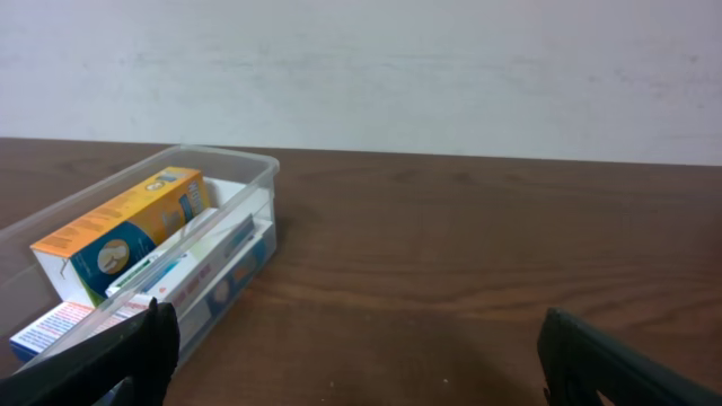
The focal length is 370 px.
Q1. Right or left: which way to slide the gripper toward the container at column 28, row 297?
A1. Left.

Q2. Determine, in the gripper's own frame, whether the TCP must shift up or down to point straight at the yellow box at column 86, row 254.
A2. Down.

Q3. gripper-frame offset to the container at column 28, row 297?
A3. Left: 0.244 m / down: 0.105 m / forward: 0.141 m.

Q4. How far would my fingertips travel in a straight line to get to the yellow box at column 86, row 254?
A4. 0.251 m.

